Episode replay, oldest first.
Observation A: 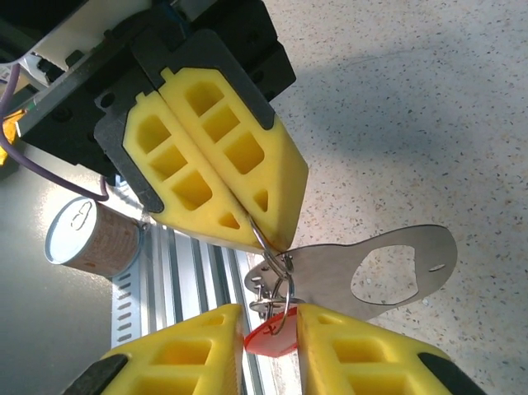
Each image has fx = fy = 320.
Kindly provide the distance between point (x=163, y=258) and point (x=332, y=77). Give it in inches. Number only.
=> 10.7
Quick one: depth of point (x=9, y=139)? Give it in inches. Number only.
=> 23.4
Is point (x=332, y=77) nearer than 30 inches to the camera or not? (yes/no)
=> Yes
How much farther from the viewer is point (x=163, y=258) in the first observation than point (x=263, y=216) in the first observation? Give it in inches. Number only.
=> 9.8
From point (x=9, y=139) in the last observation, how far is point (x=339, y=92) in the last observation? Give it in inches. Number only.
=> 23.9
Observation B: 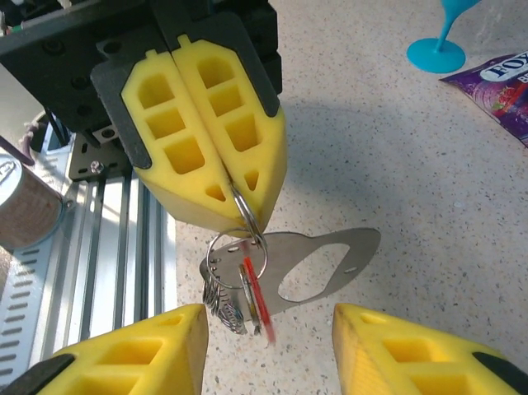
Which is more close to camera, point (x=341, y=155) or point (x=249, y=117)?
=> point (x=249, y=117)
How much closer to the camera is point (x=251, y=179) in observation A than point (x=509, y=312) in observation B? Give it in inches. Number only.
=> 6.4
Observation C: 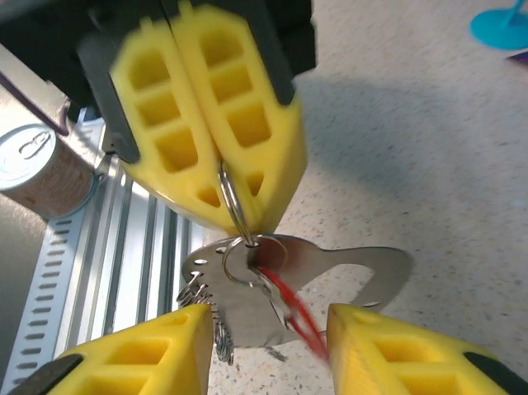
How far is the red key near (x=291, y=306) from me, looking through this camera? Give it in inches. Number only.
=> 3.7
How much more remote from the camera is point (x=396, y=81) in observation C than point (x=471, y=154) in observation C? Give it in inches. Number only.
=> 2.2
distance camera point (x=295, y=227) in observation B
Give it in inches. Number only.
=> 12.5
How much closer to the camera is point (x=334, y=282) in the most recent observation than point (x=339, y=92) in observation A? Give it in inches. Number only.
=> 3.0
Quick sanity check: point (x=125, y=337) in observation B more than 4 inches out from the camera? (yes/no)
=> No
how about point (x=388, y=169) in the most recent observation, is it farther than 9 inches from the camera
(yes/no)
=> Yes
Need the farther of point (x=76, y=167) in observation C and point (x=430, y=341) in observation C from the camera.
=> point (x=76, y=167) in observation C
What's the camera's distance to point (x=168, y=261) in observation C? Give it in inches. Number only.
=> 11.7
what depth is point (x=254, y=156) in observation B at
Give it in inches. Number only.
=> 4.0
